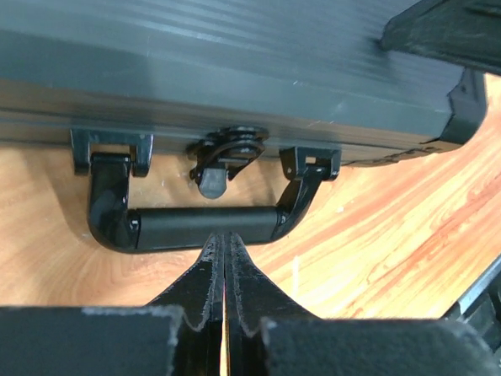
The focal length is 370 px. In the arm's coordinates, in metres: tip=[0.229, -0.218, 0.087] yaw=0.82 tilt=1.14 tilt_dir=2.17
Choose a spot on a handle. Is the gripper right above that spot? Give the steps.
Handle: at (139, 230)
Going straight down, the gripper lands at: (176, 248)
Offset right in the picture ≈ -0.022 m
Offset up in the picture ≈ 0.008 m
Picture right, in the arm's axes = (cos(yaw), sin(yaw)) = (cos(0.82), sin(0.82)) = (0.682, 0.731)
Picture up, in the arm's axes = (-sin(yaw), cos(yaw)) = (-0.731, 0.682)
Move = offset right × picture right + offset up × picture up = -0.022 × (0.682, 0.731) + 0.008 × (-0.731, 0.682) = (-0.021, -0.011) m
Goal = tip + move = (0.229, -0.218) + (-0.021, -0.011) = (0.208, -0.229) m
Length of the move = √((-0.021)² + (-0.011)²) = 0.024 m
Lined up (within 0.02 m)? 0.024 ≥ 0.02, so no
